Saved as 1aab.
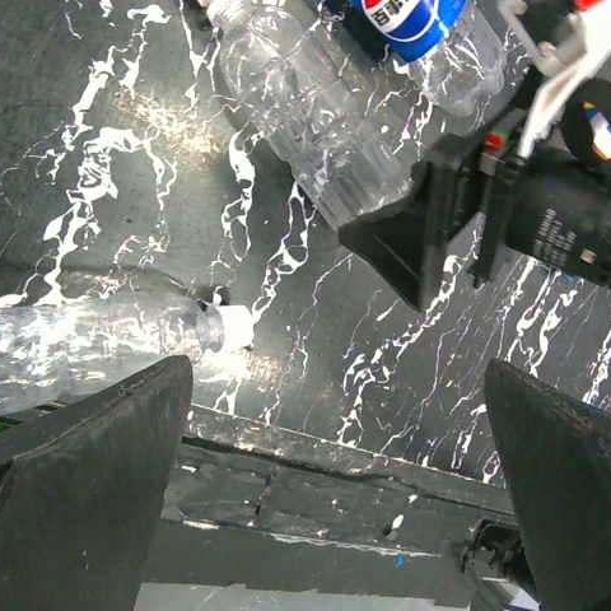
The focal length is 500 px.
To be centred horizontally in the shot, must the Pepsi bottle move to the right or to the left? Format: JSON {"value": "left"}
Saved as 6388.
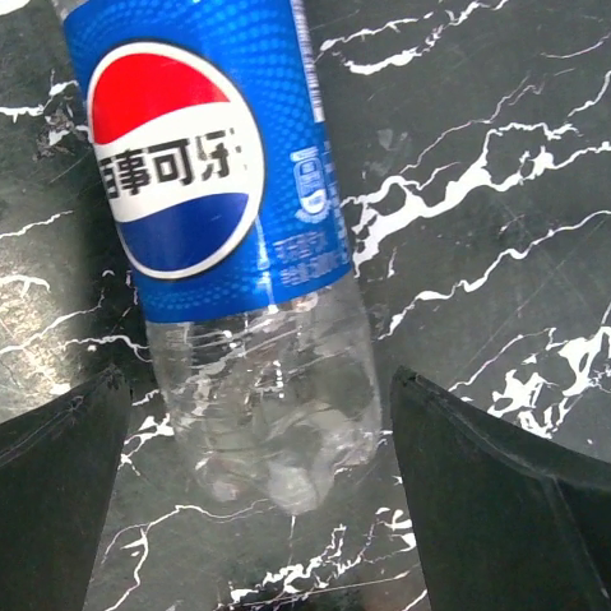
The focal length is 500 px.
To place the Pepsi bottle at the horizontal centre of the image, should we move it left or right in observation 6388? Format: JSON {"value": "right"}
